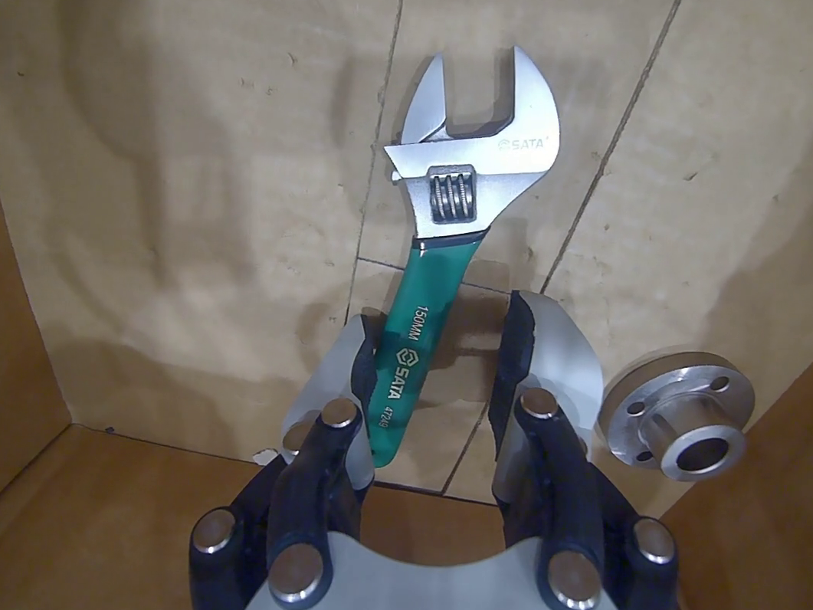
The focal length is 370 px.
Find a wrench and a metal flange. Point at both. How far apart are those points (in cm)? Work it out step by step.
Wrench: at (459, 182), depth ≈ 9.3 cm
Metal flange: at (676, 414), depth ≈ 12.5 cm
Offset in the image plane ≈ 10.3 cm
Depth offset = 12.5 - 9.3 = 3.2 cm
Total distance = sqrt(offset in the image plane^2 + depth offset^2) = sqrt(10.3^2 + 3.2^2) = 10.8 cm
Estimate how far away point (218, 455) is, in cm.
16.1
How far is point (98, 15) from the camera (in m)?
0.08
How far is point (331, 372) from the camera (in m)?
0.10
